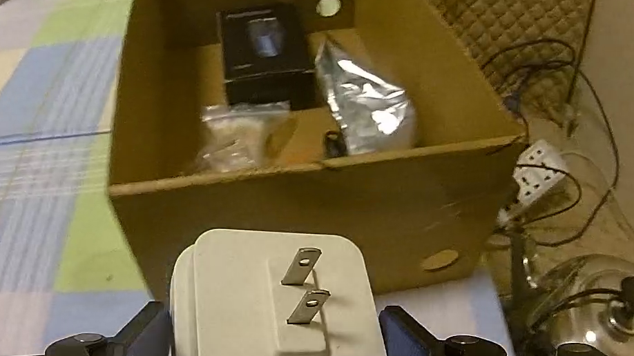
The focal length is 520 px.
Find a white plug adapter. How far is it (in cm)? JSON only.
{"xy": [277, 345], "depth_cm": 12.0}
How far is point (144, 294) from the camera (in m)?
0.346
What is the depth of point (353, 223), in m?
0.271
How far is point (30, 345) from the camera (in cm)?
31.9
